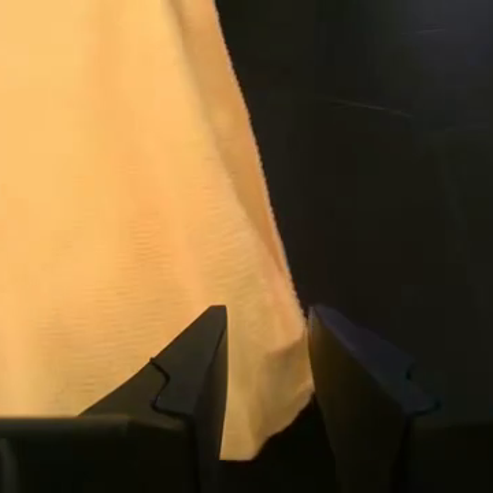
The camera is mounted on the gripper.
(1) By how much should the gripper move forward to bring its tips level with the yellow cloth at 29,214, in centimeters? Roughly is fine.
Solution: 5
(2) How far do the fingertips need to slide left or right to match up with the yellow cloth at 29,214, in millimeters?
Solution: left by 79
